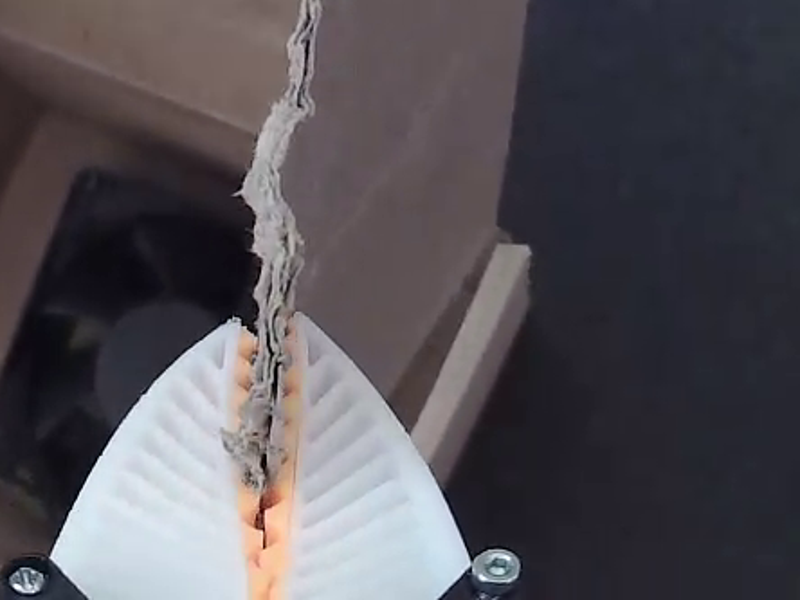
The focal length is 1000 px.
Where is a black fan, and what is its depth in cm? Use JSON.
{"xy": [143, 271], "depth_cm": 27.5}
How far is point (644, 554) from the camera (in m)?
0.238
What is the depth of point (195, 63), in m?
0.212
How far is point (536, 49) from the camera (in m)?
0.286
